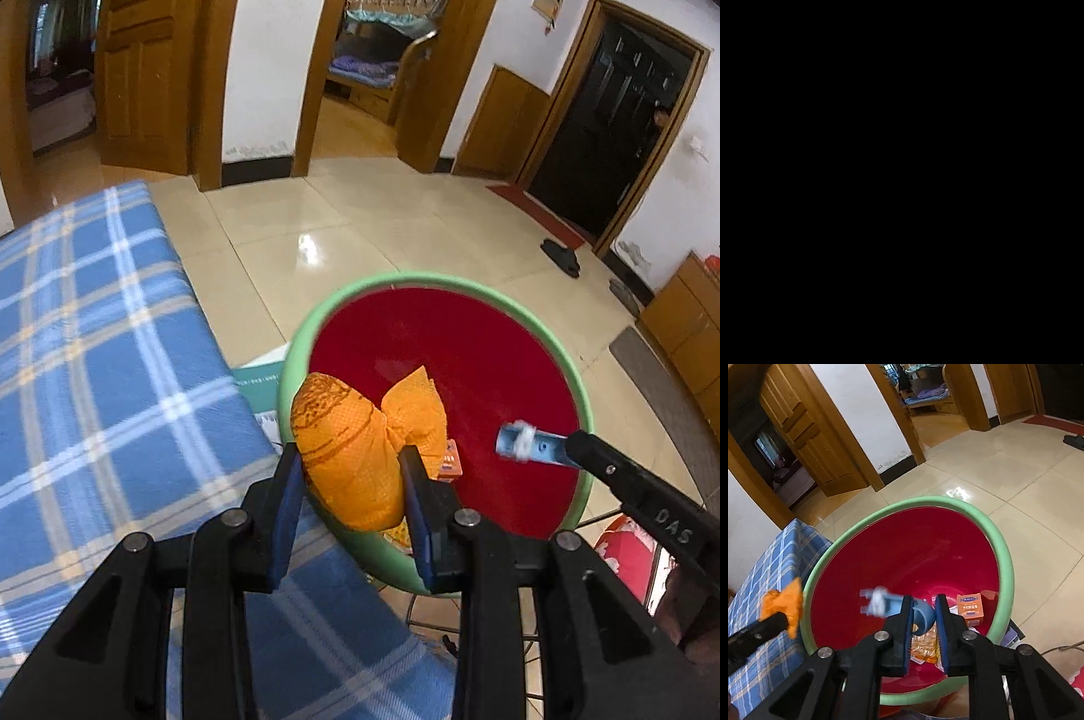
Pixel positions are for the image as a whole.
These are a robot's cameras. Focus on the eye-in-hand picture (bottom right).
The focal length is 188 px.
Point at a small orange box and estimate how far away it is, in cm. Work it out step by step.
Pixel: (970, 606)
Opposite edges: (957, 611), (983, 608)
Apparent size = sqrt((983 - 957)^2 + (611 - 608)^2) = 26 px
Physical size: about 4.5 cm
Distance from the camera = focal length * physical size / apparent size = 188 * 4.5 / 26 = 32.5 cm
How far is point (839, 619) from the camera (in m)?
0.243
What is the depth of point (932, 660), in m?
0.307
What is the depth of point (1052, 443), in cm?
112.5
